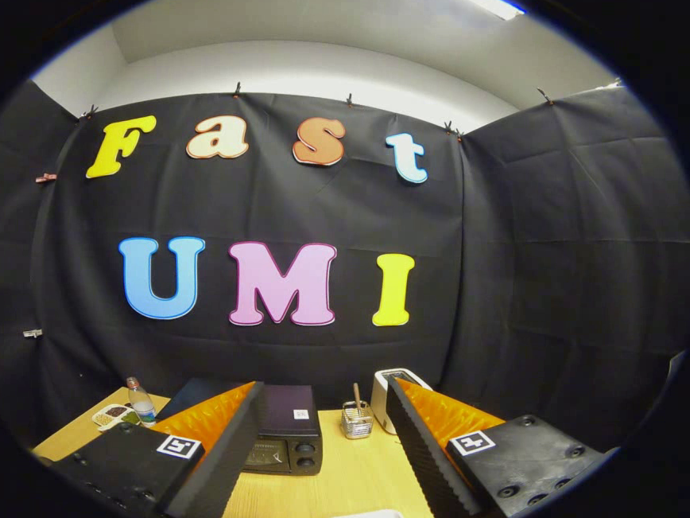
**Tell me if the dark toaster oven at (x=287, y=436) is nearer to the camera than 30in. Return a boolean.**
True

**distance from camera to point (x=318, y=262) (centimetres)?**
87.0

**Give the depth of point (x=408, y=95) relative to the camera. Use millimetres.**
1118

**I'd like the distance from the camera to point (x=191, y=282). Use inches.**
29.1

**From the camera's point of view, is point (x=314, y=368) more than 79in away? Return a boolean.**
False

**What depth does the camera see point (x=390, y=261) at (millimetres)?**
956

